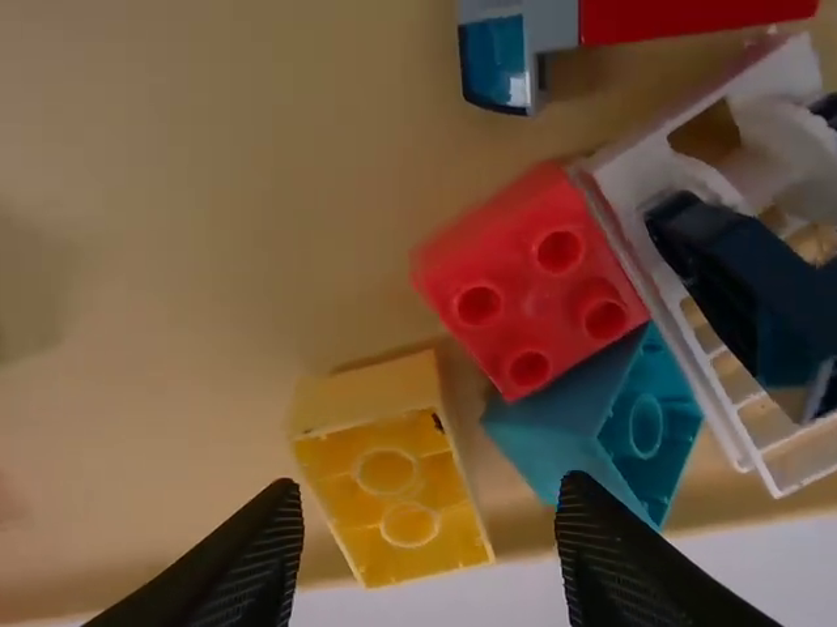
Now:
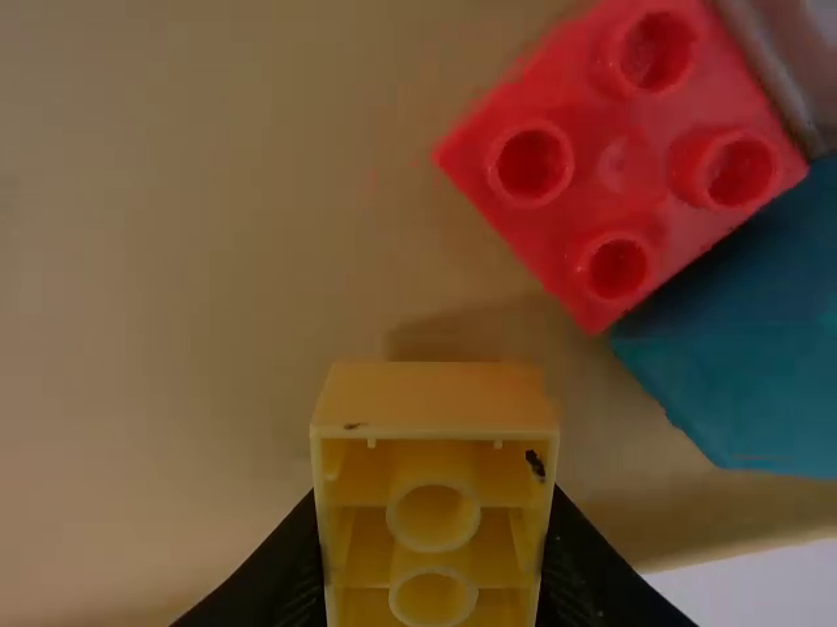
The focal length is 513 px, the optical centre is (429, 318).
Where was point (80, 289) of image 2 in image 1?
[143, 333]
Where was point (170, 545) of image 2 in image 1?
[186, 523]
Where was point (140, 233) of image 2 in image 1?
[196, 299]
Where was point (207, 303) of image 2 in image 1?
[240, 351]
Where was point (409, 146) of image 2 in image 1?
[400, 259]
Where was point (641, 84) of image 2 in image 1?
[549, 267]
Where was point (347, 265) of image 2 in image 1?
[347, 333]
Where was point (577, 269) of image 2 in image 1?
[503, 368]
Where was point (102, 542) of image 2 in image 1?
[131, 518]
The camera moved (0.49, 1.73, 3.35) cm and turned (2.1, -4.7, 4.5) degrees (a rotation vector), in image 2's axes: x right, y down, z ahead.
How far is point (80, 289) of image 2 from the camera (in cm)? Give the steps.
Match in image 1: (143, 333)
Lens distortion: small
Without the rotation = (143, 333) rotated by (-2.1, 4.7, -4.5) degrees = (198, 371)
Parallax in x = 198 - 80 = 118 px
Pixels from centre = 198 - 429 = -231 px
Depth = (focal length * move right - pixels from centre * move ahead) / parallax = (513 * 0.49 - (-231) * 3.35) / 118 = (251.37 - (-773.85)) / 118 = 1025.22 / 118 = 8.7 cm
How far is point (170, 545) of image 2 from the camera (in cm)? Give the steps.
Match in image 1: (186, 523)
Lens distortion: small
Without the rotation = (186, 523) rotated by (-2.1, 4.7, -4.5) degrees = (249, 554)
Parallax in x = 249 - 170 = 79 px
Pixels from centre = 249 - 429 = -180 px
Depth = (focal length * move right - pixels from centre * move ahead) / parallax = (513 * 0.49 - (-180) * 3.35) / 79 = (251.37 - (-603)) / 79 = 854.37 / 79 = 10.8 cm
